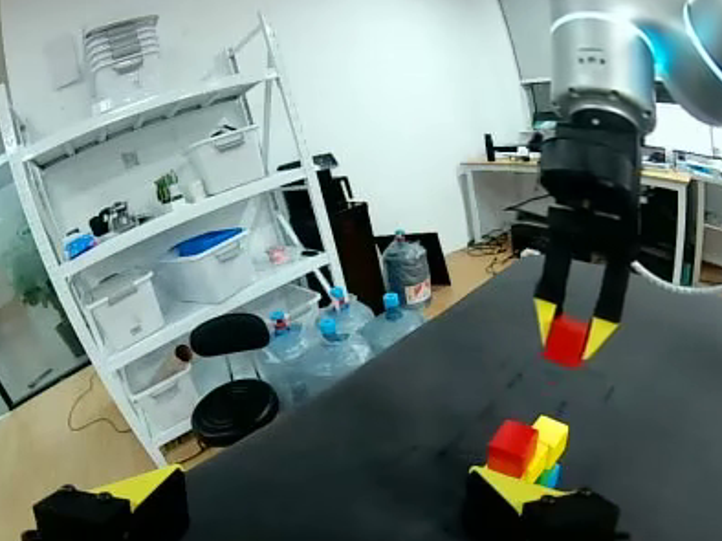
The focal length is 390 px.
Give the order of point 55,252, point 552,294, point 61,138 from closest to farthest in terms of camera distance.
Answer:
point 552,294
point 61,138
point 55,252

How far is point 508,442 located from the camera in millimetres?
248

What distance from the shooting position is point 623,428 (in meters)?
0.347

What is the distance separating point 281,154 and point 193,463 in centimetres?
162.4

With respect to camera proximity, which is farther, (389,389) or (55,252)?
(55,252)

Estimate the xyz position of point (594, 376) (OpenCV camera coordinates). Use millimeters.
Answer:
(322, 129, 442)

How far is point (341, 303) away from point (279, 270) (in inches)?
13.15

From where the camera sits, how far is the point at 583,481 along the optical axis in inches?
11.90

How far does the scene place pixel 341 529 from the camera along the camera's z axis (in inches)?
12.45

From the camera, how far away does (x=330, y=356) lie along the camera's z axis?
52.91 inches

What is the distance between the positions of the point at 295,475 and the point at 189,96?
1411 mm

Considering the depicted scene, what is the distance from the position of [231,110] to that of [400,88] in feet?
3.889

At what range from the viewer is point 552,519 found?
0.057 meters

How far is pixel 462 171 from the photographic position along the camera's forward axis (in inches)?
112.89

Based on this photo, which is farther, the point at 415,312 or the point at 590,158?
the point at 415,312

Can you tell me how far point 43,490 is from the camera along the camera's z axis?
1.234m

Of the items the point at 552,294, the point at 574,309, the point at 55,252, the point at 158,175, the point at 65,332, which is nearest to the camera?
the point at 552,294

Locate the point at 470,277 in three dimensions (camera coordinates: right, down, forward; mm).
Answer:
(730, 35, 2521)

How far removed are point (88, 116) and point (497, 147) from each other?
106.92 inches

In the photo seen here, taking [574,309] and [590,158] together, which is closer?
[590,158]

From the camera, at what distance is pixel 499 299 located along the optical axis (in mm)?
700

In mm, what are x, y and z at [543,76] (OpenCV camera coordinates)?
(1576, -1716, 2758)

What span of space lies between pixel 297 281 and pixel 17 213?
2.131m
